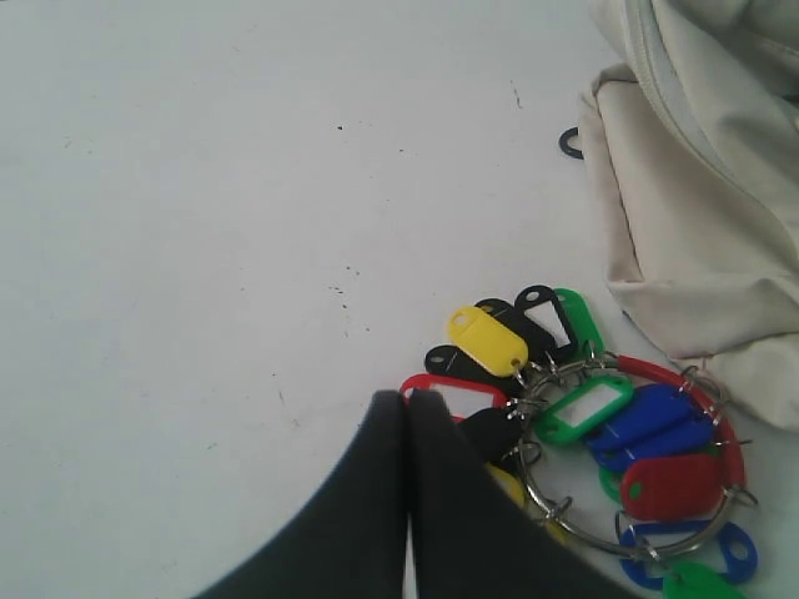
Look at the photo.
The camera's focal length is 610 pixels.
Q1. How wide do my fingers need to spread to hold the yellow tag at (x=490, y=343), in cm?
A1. 2.0 cm

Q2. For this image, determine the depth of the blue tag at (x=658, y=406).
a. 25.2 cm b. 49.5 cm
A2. a.

